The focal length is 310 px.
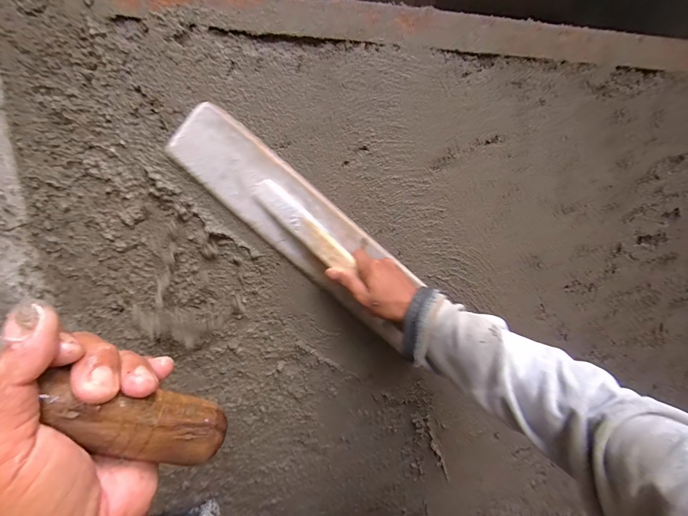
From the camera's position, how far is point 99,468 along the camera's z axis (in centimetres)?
15.5

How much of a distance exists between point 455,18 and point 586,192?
0.354 meters

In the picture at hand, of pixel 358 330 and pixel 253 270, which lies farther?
pixel 358 330

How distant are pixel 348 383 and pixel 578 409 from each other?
337 millimetres

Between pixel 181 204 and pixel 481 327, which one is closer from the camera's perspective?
pixel 481 327

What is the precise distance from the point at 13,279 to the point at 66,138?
173 millimetres

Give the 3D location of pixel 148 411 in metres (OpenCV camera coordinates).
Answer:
(-0.103, 0.081, 0.163)

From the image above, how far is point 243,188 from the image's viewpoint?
415mm

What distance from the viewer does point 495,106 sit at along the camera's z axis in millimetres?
445

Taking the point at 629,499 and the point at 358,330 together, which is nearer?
the point at 629,499

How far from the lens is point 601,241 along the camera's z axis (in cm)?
55.9

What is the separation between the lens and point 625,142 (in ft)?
1.686

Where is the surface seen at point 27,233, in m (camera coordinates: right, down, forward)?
(-0.376, -0.029, 0.368)

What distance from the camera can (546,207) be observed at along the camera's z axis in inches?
20.54

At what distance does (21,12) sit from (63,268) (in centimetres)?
28.7

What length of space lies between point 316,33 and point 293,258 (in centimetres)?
29.1

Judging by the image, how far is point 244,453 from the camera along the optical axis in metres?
0.555

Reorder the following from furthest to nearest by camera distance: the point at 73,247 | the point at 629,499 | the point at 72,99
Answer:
the point at 73,247 → the point at 72,99 → the point at 629,499

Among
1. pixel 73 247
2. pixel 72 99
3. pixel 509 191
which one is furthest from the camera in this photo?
pixel 509 191

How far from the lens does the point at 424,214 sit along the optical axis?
479mm

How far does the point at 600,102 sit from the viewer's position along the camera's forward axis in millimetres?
479

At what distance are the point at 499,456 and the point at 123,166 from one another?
890 millimetres

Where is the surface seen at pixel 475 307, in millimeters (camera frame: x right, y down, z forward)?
(233, 87, 548)
